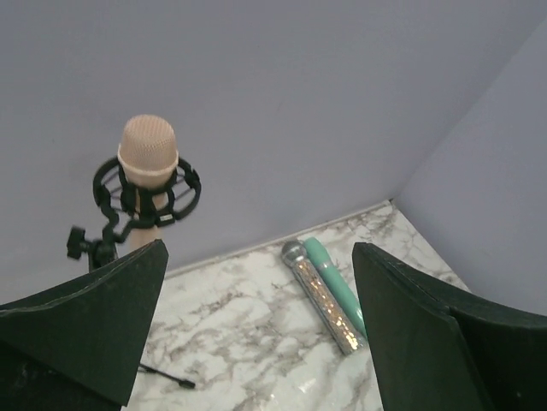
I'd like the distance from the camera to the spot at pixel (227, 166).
18 inches or so.
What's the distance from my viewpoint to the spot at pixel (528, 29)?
Depth: 24 inches.
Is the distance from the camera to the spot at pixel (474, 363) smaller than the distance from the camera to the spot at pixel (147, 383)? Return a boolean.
True
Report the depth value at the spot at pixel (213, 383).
Roughly 20 inches.
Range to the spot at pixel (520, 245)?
About 29 inches.
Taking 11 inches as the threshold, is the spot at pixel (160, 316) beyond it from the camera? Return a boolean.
True
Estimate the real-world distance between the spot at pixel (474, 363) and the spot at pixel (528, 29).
Around 31 inches, point to point.
